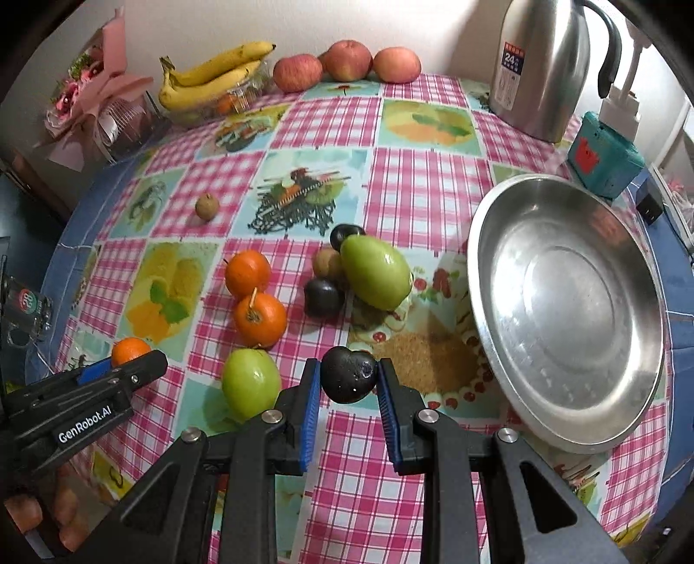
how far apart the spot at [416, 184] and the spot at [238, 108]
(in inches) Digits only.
12.5
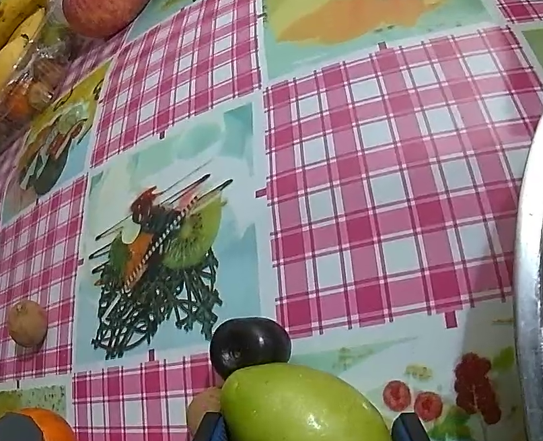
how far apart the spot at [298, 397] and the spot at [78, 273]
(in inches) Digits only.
6.6
